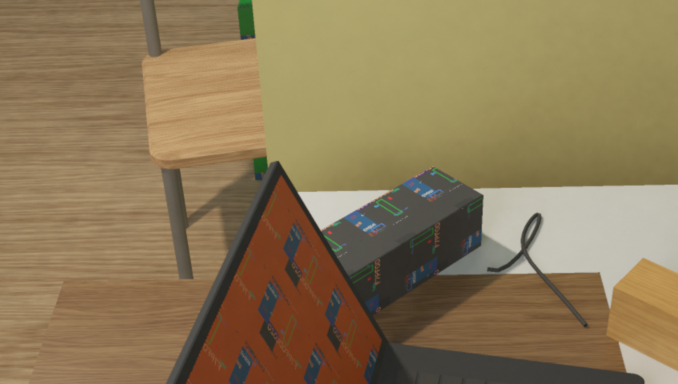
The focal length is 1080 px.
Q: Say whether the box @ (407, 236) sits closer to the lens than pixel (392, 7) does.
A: Yes.
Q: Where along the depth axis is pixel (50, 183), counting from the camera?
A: Around 8.9 feet.
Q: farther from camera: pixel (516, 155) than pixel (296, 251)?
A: Yes.
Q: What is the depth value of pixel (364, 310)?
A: Around 3.0 feet.
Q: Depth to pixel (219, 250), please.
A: Around 8.1 feet.
